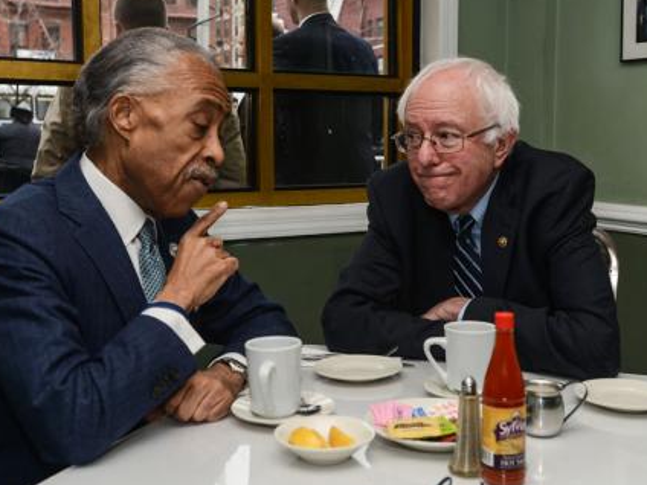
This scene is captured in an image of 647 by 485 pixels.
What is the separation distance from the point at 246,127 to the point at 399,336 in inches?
55.9

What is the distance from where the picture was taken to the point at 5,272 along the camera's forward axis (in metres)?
1.18

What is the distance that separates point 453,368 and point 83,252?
2.09 feet

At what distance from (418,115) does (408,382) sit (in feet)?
2.33

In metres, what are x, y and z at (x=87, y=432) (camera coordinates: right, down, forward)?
(-0.32, 0.26, 1.08)

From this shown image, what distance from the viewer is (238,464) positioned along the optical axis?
106 cm

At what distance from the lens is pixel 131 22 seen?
101 inches

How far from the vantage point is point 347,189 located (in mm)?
3028

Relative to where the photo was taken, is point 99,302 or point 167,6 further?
point 167,6

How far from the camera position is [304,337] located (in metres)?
2.88

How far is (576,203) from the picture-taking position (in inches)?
71.7

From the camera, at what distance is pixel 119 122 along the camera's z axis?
1.38 meters

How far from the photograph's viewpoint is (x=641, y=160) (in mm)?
2834

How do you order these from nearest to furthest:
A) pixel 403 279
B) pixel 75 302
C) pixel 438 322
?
1. pixel 75 302
2. pixel 438 322
3. pixel 403 279

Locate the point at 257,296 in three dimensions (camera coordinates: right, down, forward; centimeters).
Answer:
(-14, 12, 171)

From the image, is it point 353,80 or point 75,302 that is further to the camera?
point 353,80

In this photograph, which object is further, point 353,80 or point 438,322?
point 353,80

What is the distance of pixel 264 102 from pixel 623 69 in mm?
1331

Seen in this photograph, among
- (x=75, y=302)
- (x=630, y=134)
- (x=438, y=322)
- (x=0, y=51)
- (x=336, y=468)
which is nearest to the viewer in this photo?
(x=336, y=468)

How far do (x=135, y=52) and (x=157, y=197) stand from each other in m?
0.26

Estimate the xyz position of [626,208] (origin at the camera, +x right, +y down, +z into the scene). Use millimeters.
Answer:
(1112, -126, 2870)

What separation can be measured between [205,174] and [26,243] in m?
0.36

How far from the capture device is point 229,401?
1.27 metres
